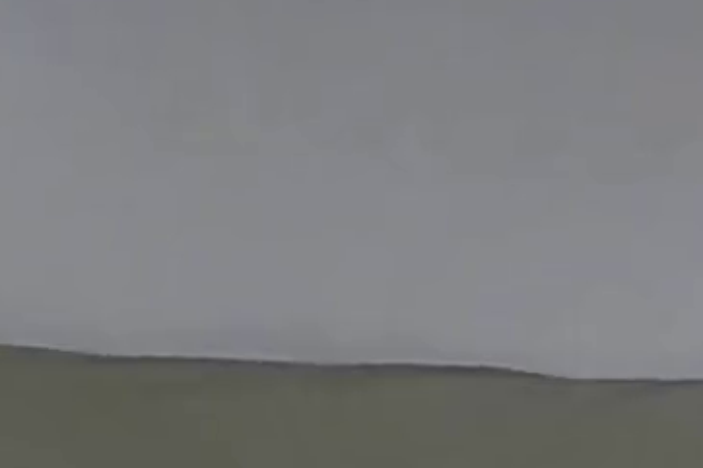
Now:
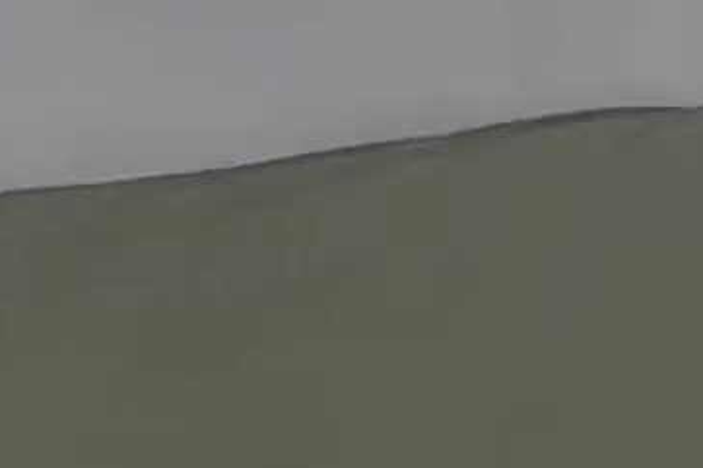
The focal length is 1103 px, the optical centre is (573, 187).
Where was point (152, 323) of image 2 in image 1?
out of view
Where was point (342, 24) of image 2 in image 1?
[242, 236]
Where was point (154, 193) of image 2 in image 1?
[28, 362]
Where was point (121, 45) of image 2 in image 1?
[22, 209]
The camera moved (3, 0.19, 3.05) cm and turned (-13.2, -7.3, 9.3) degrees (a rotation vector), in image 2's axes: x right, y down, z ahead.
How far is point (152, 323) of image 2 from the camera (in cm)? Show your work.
Match in image 1: out of view, so can't triangulate
Depth by eye ≈ 83.7 cm
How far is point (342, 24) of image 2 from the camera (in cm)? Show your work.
Match in image 1: (242, 236)
Lens distortion: too large to triangulate
Depth by eye ≈ 116.8 cm
